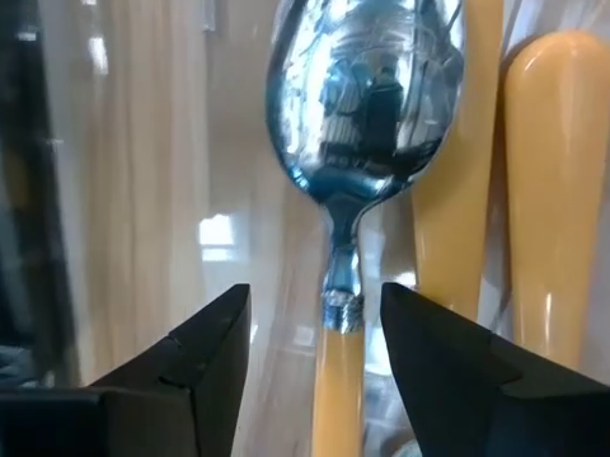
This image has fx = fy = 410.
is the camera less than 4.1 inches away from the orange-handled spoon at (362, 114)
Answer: yes
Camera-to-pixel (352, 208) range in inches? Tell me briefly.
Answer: Around 3.5 inches.
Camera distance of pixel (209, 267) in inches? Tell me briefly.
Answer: Estimated at 5.0 inches.
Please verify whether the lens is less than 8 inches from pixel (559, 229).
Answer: yes
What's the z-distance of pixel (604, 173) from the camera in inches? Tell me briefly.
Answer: About 3.8 inches from the camera.
